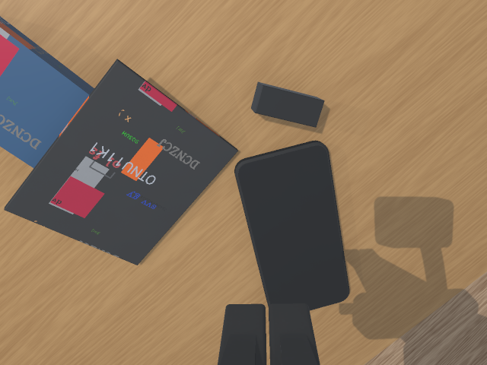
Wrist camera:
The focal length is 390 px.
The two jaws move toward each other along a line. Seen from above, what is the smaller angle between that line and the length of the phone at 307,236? approx. 80°
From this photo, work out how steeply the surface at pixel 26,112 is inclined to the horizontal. approx. 0°
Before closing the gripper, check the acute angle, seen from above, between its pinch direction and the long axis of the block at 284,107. approx. 17°
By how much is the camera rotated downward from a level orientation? approx. 68°
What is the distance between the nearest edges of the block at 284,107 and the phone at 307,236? approx. 0.6 inches
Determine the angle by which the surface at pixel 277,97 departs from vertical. approx. 90°
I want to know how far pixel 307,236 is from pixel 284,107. approx. 4.2 inches
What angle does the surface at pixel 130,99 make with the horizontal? approx. 16°
